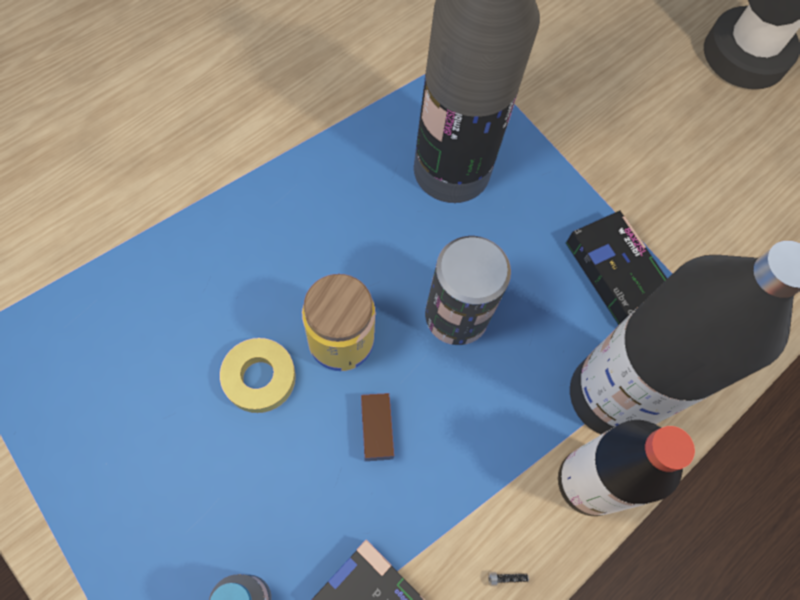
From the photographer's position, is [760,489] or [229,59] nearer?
[229,59]

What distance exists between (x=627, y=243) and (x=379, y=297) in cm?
26.7

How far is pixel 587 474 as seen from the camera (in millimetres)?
570

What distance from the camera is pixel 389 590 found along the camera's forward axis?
23.04 inches

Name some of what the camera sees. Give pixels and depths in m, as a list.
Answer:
- bolt (506, 578): 0.612 m
- block (377, 427): 0.644 m

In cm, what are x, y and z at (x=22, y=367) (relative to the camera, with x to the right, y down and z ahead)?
(-36.7, 6.6, 66.8)

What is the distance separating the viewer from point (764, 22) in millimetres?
781

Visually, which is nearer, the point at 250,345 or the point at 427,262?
the point at 250,345

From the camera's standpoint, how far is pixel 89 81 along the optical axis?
0.798 metres

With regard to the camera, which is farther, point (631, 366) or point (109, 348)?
point (109, 348)

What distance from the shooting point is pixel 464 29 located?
53.9 centimetres

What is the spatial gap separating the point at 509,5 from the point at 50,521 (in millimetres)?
589

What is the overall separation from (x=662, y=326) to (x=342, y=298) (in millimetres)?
265

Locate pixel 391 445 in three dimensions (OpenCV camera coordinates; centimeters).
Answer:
(-0.8, 13.5, 63.8)

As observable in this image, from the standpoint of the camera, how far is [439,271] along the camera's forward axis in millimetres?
598

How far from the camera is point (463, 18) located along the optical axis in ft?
1.758

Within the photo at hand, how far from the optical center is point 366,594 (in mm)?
583

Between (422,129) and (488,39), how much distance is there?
0.520ft
